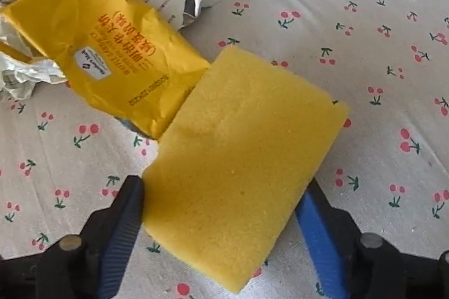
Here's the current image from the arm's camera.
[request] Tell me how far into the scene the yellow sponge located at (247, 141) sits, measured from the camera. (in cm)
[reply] Roughly 11.6 centimeters.
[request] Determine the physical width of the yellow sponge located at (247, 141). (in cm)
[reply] I'd say 5.8 centimeters.
